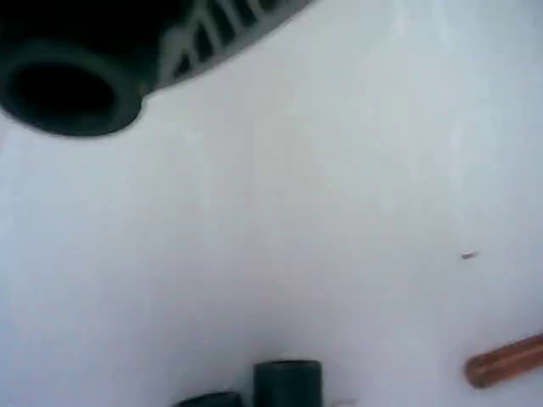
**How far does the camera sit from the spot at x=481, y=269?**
0.215 m.

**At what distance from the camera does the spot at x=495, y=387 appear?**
0.222 m.

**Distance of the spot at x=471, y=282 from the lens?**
0.217 m.

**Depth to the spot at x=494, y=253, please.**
0.213 m.

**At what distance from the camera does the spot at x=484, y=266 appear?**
0.215 m.

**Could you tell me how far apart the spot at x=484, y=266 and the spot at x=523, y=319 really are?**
0.037 m.

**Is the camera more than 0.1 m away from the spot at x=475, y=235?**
Yes.

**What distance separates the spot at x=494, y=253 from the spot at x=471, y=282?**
0.020 m.

